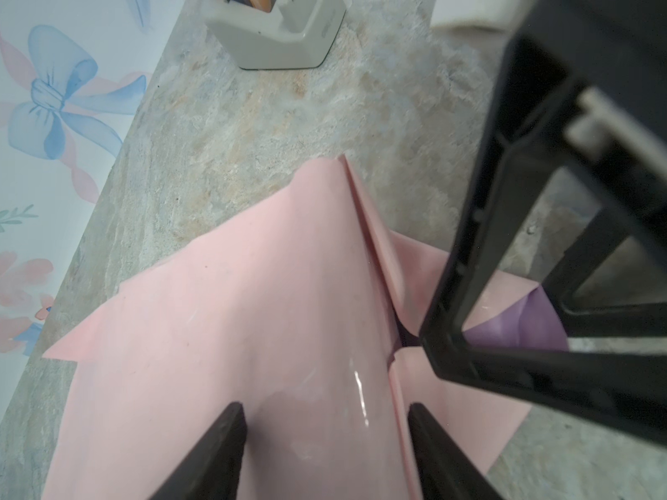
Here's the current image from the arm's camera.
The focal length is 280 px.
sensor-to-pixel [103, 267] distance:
332 millimeters.
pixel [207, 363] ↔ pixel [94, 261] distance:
337 millimeters.
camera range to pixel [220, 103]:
286 millimeters.
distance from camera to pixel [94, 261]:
348 millimeters.
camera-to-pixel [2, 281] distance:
363 millimeters.
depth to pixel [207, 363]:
120 millimeters.
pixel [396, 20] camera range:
197 millimeters.
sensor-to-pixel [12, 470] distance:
345 millimeters.
